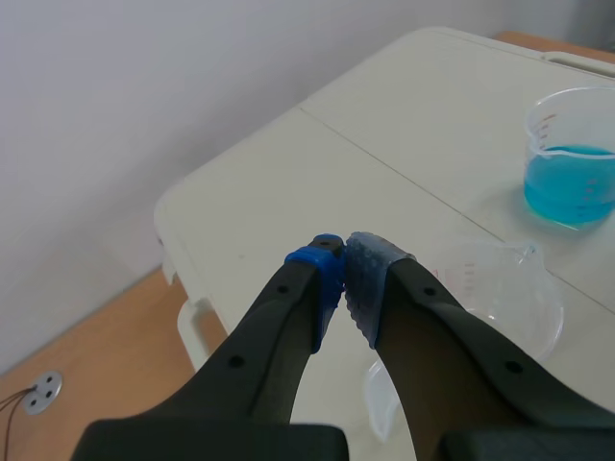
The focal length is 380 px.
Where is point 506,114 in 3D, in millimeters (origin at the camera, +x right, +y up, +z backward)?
(229, 144, -437)

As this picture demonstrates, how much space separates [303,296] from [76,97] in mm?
611

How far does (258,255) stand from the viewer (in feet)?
1.36

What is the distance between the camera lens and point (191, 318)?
39.7cm

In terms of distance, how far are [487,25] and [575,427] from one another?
1.10 meters

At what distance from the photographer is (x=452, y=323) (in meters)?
0.06

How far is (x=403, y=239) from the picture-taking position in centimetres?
37.3

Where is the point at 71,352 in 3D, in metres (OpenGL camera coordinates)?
(-0.440, -0.212, -0.688)

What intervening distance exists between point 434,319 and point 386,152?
1.367 ft

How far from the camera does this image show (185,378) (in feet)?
1.92

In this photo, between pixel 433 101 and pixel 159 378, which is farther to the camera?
pixel 159 378

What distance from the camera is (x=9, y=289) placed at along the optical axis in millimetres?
630

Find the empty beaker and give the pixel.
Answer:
(504, 303)

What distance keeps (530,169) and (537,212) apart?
4.7 centimetres

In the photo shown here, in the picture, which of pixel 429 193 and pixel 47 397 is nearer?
pixel 429 193

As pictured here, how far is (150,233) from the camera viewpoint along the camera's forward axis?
724 mm

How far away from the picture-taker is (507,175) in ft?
1.26

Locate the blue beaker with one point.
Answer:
[576,158]
